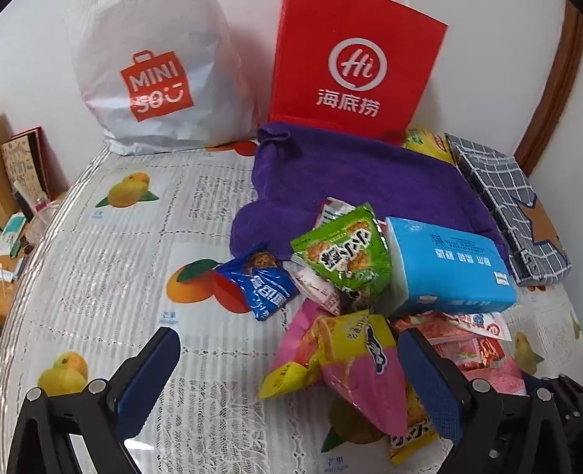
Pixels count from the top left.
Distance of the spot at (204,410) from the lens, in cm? 14.9 cm.
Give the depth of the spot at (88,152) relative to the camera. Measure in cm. 46.5 cm.
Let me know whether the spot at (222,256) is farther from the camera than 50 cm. No.
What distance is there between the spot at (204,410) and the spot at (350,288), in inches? 5.4 in.
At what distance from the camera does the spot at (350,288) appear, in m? 0.183 m.
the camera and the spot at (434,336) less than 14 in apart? Yes.
